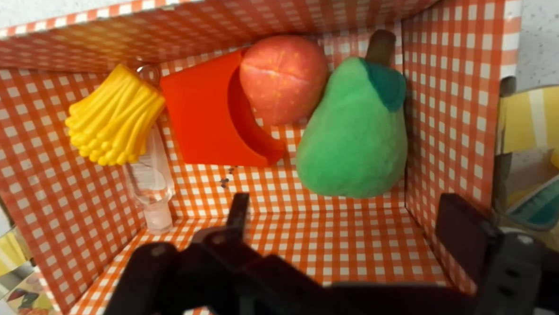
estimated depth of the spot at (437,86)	7 in
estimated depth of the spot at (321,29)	8 in
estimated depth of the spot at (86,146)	9 in
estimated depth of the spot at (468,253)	5 in
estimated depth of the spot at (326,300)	3 in
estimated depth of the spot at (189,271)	4 in
